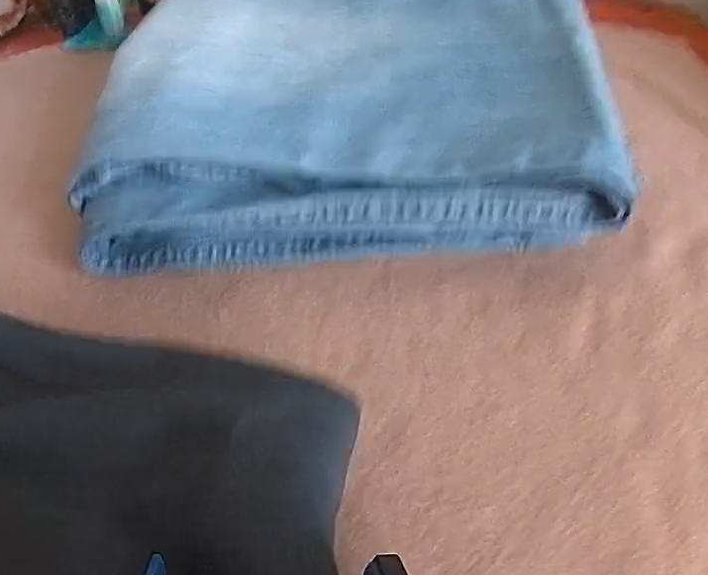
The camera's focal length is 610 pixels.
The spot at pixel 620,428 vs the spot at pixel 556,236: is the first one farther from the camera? No.
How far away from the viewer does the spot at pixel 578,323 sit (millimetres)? ~213 millimeters.
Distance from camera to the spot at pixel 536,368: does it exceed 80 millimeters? Yes.
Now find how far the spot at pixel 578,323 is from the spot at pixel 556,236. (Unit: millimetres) ~36 millimeters.
